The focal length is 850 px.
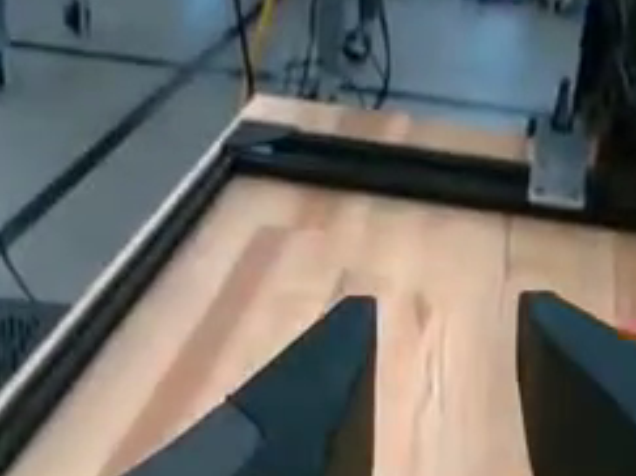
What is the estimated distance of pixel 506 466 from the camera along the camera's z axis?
531 mm

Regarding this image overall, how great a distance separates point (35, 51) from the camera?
10.507ft

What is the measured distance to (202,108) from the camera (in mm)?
2818

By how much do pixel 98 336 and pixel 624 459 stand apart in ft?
1.904

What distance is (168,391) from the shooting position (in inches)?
23.14

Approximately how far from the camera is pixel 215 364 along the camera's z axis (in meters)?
0.610

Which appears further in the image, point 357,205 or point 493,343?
point 357,205

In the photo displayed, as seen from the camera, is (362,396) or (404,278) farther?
(404,278)

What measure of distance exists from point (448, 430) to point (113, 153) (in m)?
2.139

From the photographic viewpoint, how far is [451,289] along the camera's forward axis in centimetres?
68.6

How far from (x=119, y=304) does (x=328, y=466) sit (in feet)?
1.977

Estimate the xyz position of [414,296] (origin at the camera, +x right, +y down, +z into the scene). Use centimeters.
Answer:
(7.8, 4.6, 67.5)

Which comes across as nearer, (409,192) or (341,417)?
(341,417)

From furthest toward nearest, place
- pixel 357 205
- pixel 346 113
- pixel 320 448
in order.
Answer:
pixel 346 113 > pixel 357 205 > pixel 320 448

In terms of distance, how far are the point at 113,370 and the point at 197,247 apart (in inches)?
6.13

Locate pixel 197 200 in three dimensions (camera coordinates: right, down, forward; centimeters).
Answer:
(-10.7, -3.5, 77.5)

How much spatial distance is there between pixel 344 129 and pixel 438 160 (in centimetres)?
11.9

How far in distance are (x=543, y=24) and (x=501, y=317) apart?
10.494ft

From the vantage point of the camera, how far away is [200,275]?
697 mm

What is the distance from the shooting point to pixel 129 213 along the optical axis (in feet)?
7.438

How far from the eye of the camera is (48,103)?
111.65 inches

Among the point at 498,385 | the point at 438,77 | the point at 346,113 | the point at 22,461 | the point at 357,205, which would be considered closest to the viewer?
the point at 22,461

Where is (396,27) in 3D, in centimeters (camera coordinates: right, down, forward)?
(33.4, -88.8, 351.7)
